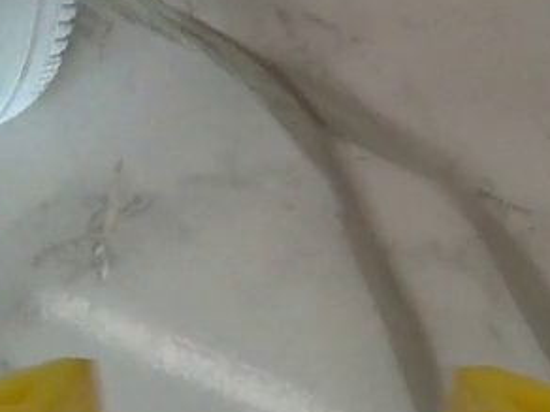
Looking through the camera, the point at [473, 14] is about 17.3 centimetres away.
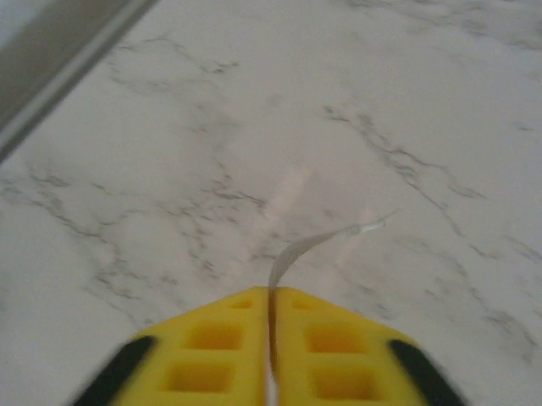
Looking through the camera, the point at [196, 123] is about 19.6 centimetres away.
